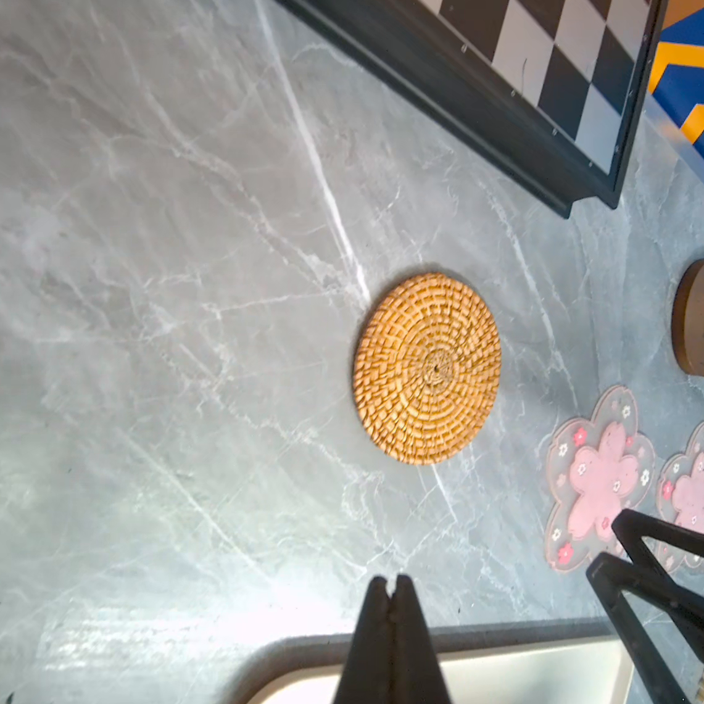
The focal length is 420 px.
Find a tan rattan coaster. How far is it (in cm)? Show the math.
Pixel: (428, 353)
Endpoints: (388, 454), (466, 286)
Span in pixels = √((466 - 388)² + (454 - 286)²) = 185 px
True span ≈ 10.5 cm
Depth = focal length × true span / span in pixels = 420 × 10.5 / 185 = 23.8 cm
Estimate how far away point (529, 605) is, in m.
0.328
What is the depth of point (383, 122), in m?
0.223
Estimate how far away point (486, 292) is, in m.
0.273
